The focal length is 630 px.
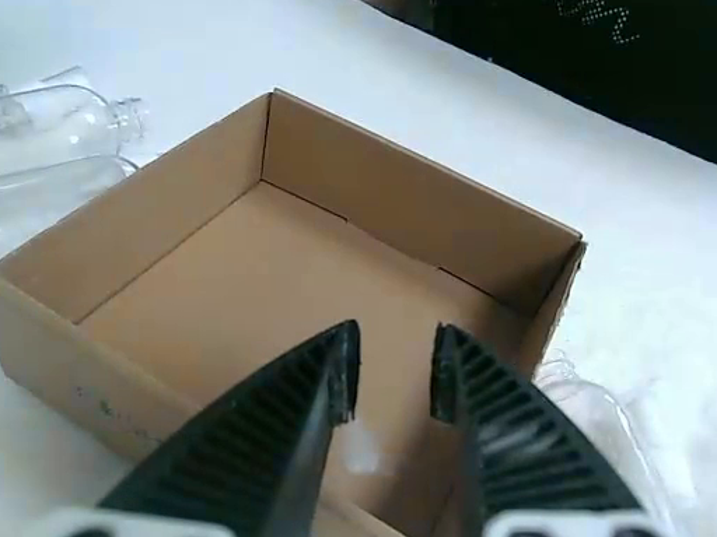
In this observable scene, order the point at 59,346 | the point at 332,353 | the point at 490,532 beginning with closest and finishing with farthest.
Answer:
the point at 490,532 < the point at 332,353 < the point at 59,346

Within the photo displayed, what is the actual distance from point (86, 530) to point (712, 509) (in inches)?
9.43

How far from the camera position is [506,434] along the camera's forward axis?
0.098 metres

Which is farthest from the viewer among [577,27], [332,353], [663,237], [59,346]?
[577,27]

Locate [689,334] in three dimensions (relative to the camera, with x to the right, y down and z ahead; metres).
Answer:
(0.164, 0.033, 0.305)

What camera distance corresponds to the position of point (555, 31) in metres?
0.552

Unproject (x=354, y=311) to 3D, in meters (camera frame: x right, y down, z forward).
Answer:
(-0.001, 0.018, 0.269)

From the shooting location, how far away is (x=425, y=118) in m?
0.394

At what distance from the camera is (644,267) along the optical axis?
13.15 inches

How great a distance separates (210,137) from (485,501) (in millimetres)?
213

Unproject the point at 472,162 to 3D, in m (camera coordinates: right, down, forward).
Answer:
(0.068, -0.063, 0.370)

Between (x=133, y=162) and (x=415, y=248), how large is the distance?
0.463ft

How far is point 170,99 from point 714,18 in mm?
403

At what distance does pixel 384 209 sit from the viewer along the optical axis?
0.285 meters

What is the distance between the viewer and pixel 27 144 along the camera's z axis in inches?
11.99

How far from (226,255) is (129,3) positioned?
236 millimetres

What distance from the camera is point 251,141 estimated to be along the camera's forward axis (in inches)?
11.40

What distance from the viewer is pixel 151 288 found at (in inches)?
10.20

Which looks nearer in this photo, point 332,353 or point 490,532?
point 490,532

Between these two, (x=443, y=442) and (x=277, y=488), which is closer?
(x=277, y=488)

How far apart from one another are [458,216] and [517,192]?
10.6 centimetres

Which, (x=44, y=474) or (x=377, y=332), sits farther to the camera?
(x=377, y=332)

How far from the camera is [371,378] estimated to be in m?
0.248
